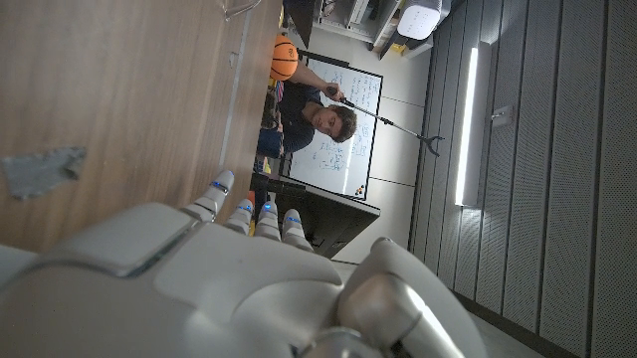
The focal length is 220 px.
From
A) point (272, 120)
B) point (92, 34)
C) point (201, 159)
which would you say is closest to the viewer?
point (92, 34)

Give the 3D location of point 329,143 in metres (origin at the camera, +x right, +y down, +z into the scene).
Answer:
(0.147, -0.352, 2.057)

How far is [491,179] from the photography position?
1.614 metres

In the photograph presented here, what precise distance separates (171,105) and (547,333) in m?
1.869

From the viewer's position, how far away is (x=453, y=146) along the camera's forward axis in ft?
6.624

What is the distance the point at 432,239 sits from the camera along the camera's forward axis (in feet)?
6.971

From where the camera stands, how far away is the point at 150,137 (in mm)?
140

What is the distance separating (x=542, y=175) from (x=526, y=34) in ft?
3.029

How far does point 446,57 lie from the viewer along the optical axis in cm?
228.1

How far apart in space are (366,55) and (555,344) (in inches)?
103.22

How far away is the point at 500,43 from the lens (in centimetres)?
168.3

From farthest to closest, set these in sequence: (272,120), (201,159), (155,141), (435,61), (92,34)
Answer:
1. (435,61)
2. (272,120)
3. (201,159)
4. (155,141)
5. (92,34)

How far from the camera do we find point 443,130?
2176 millimetres

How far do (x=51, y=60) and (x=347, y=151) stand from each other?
2046 millimetres

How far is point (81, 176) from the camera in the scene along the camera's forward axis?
0.098m

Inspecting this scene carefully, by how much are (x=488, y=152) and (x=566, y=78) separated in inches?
21.62

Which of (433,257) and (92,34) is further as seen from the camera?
(433,257)

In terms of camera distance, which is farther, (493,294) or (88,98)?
(493,294)

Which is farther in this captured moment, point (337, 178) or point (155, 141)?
point (337, 178)

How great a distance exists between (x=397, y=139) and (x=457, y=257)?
1261 mm

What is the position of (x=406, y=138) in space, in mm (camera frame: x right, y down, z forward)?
(1056, -483, 2519)

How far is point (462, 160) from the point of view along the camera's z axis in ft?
5.808

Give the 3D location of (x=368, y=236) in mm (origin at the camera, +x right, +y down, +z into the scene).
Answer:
(605, 531, 2442)
